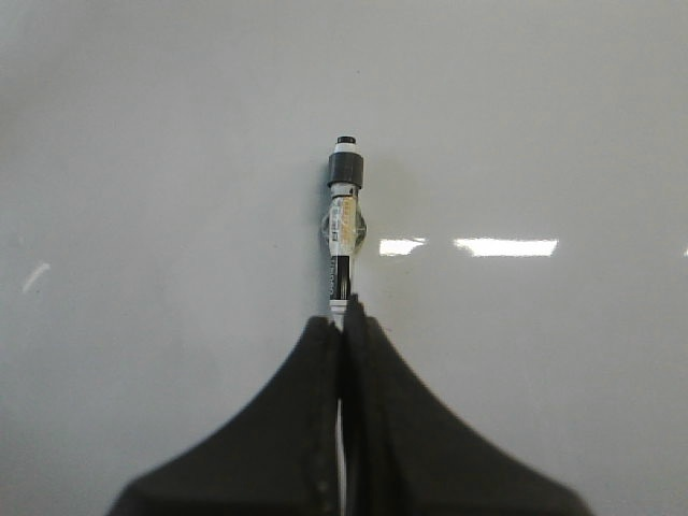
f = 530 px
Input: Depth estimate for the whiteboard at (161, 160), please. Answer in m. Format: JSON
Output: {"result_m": 0.379}
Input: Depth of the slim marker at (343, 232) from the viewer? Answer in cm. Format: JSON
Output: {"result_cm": 34.3}
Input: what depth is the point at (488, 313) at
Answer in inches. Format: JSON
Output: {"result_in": 14.4}
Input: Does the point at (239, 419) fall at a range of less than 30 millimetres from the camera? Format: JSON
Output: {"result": false}
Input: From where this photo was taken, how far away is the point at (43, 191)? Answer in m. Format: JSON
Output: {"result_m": 0.379}
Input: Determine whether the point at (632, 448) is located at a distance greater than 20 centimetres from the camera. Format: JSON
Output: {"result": true}
